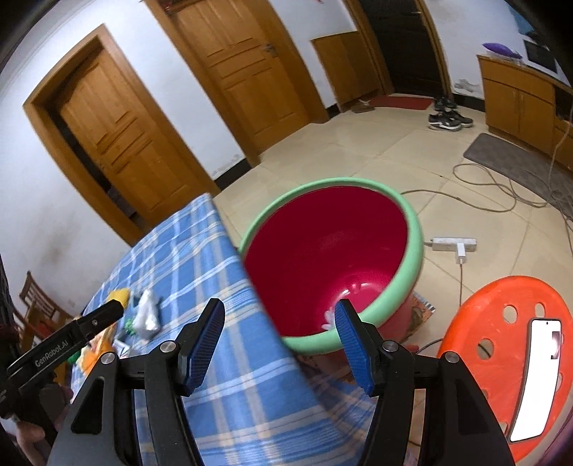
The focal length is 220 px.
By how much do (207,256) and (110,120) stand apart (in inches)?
82.19

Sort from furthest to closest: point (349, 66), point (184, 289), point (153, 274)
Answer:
point (349, 66) → point (153, 274) → point (184, 289)

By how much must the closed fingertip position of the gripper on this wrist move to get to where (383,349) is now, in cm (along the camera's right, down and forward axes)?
(3.8, 0.4, -5.7)

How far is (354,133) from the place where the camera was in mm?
1571

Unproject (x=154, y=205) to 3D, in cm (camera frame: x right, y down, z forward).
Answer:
(-130.3, -40.3, 197.8)

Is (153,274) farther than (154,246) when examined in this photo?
No

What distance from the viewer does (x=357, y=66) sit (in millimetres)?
1736

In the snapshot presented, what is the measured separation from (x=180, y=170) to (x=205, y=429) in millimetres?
2073

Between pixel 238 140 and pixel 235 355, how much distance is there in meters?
1.882

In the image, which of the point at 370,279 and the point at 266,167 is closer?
the point at 370,279

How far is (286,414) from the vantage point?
0.128 metres

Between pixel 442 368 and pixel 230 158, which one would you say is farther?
pixel 230 158

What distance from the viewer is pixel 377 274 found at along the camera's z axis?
0.412 metres

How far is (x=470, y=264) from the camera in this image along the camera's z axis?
56.9 centimetres

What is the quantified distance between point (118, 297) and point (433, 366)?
474 mm

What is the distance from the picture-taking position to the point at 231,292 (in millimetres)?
236

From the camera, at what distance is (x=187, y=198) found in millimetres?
2008

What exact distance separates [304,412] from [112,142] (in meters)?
2.318

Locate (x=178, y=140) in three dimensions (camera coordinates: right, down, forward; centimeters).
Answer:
(-82.5, -84.3, 150.2)

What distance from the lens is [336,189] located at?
31.4 cm

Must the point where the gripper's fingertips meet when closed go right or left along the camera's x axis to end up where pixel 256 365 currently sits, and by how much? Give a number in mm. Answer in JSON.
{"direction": "left", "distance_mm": 22}

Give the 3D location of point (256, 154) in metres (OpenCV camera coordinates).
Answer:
(-0.230, -0.839, 1.919)

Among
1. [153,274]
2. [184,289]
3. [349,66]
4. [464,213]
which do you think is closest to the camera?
[184,289]

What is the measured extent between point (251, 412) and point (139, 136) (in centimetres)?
214.2

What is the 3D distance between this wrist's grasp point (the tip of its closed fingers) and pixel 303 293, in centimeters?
30.7

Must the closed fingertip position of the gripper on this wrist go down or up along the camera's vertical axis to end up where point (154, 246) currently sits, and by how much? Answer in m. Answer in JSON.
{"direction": "up", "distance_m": 0.033}

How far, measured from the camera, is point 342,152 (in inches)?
56.74
